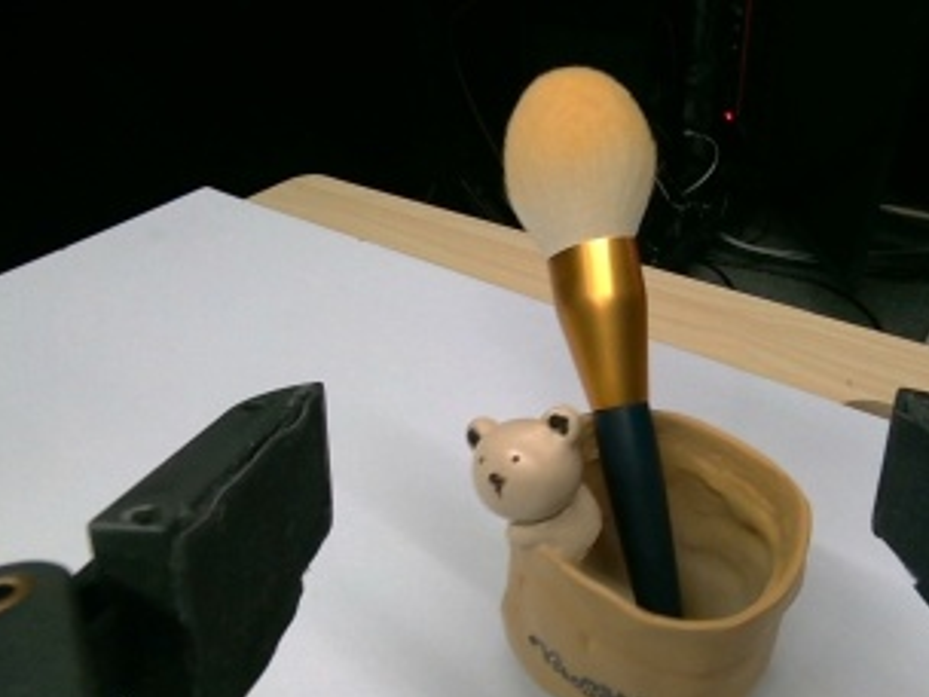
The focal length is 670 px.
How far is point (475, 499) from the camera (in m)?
0.277
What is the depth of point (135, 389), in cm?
35.6
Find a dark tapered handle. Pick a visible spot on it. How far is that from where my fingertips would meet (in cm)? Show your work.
Where the fingertips would meet: pixel (589, 405), depth ≈ 11.2 cm
Dark tapered handle: pixel (624, 423), depth ≈ 18.3 cm
Forward = object depth - fingertip depth = 18.3 - 11.2 = 7.1 cm
Right of the fingertips ≈ 1.5 cm
Down from the fingertips ≈ 0.9 cm
Total distance = sqrt(forward^2 + right^2 + down^2) = sqrt(7.1^2 + 1.5^2 + 0.9^2) = 7.3 cm
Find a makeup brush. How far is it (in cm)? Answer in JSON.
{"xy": [579, 145], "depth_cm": 17.8}
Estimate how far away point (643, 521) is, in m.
0.182
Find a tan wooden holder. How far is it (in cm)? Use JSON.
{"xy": [652, 674], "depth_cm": 16.1}
